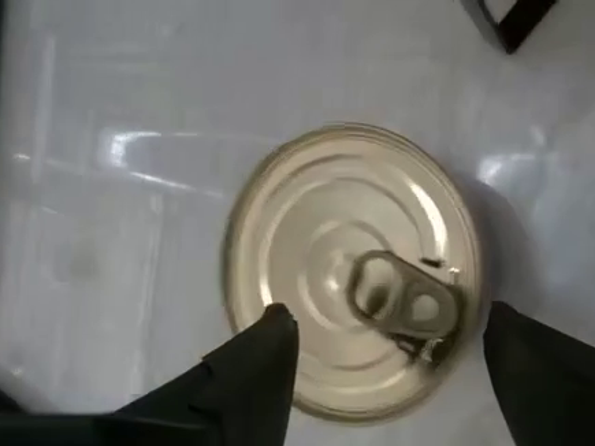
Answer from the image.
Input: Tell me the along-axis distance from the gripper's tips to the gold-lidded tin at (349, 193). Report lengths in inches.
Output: 2.0 in
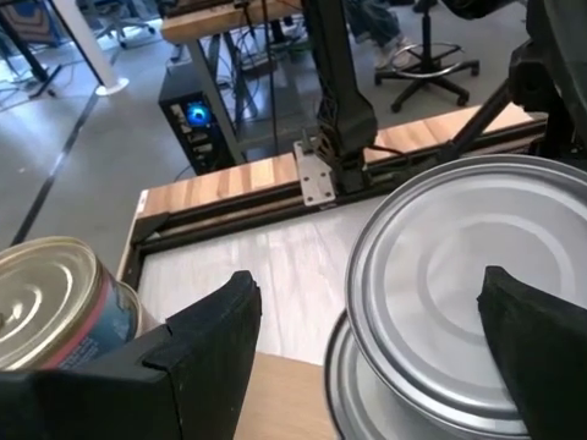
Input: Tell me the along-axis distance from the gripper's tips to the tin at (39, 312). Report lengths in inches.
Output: 2.2 in
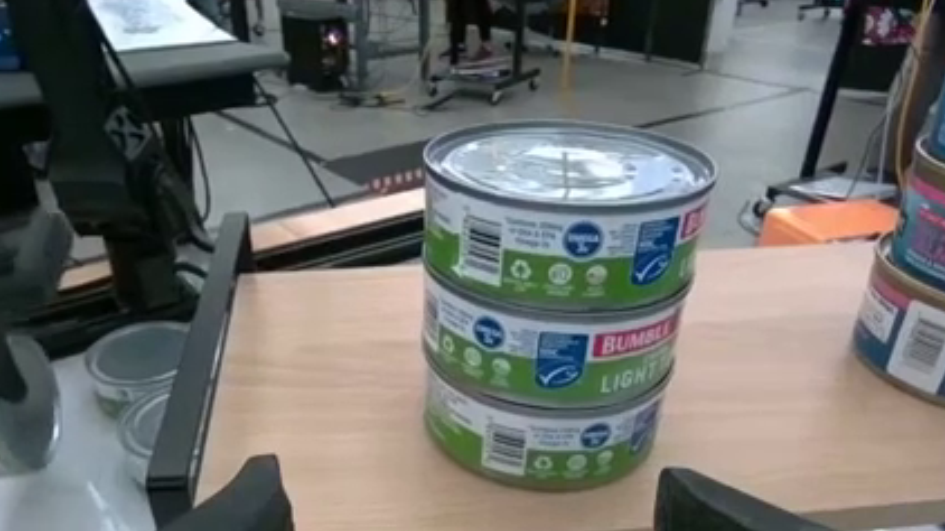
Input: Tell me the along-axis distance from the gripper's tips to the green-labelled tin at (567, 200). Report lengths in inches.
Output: 3.7 in
